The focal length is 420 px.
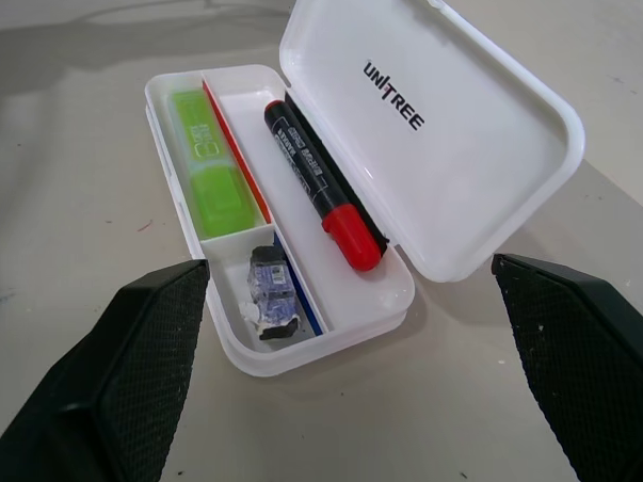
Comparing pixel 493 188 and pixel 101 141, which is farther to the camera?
pixel 101 141

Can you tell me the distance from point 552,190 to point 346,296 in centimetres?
9.7

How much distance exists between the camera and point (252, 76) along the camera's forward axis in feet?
0.92

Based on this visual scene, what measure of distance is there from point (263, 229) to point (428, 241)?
0.08m

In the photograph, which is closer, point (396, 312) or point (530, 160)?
point (530, 160)

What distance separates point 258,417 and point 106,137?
0.624ft

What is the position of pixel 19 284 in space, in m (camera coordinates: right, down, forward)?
(-0.135, 0.019, 0.185)

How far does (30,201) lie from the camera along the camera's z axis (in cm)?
21.4

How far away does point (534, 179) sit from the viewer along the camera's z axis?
0.16 metres

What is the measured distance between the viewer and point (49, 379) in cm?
5.9

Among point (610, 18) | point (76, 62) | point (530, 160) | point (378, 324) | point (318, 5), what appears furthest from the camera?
point (610, 18)

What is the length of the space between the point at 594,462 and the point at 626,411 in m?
0.01

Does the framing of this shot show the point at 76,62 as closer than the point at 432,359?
No

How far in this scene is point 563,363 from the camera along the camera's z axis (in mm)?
75

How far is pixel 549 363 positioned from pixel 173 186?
0.607 ft

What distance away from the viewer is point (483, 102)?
16.9 centimetres

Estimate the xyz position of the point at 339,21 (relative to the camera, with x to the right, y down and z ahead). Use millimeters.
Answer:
(10, -122, 231)

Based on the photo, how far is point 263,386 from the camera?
0.17 meters

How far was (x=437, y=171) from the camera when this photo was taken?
19.5cm

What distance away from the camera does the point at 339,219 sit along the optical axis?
211 mm

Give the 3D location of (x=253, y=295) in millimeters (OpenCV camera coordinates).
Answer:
(-30, 24, 185)

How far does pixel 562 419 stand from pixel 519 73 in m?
0.12

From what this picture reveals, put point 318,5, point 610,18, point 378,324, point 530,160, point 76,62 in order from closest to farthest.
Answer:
point 530,160 → point 378,324 → point 318,5 → point 76,62 → point 610,18
